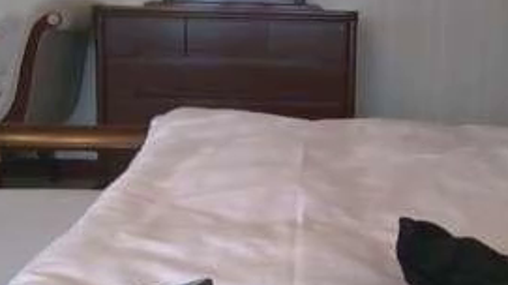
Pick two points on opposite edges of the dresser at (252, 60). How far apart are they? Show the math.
Actual size ≈ 113.2 cm
Opposite edges: (98, 66), (354, 57)
Size in the image = √((354 - 98)² + (66 - 57)²) = 256 px
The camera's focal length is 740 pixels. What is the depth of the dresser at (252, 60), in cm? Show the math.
Distance from the camera = focal length × actual size / size in the image = 740 × 113.2 / 256 = 327.2 cm
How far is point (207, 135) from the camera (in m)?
1.508
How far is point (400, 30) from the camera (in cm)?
379.8
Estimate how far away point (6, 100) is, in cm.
298.8
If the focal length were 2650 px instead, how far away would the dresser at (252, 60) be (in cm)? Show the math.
Distance from the camera = focal length × actual size / size in the image = 2650 × 113.2 / 256 = 1171.8 cm
